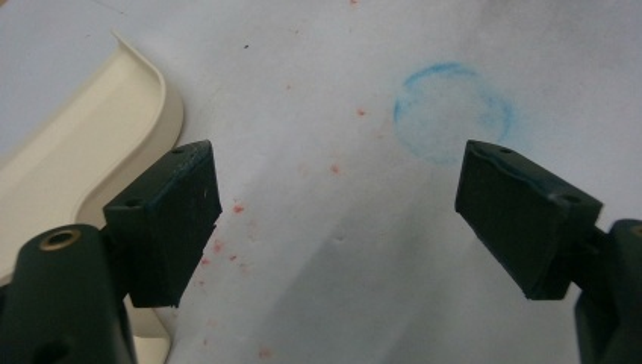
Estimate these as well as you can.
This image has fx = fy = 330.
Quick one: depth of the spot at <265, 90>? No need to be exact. Approx. 17 centimetres.
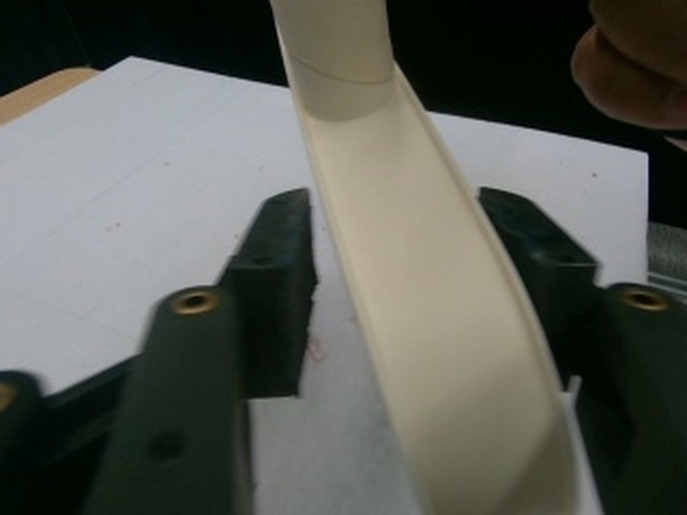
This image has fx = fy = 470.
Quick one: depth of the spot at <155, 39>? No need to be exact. Approx. 135 centimetres.
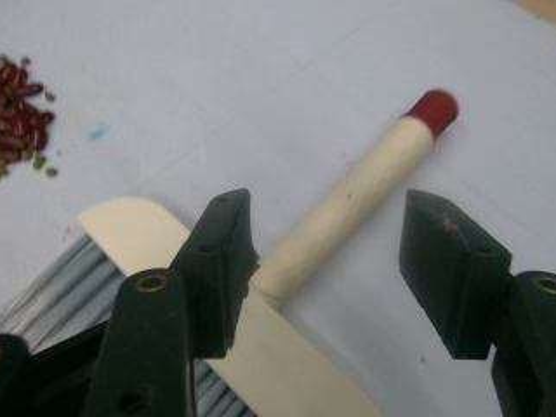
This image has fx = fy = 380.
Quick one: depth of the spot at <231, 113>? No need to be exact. Approx. 22 centimetres.
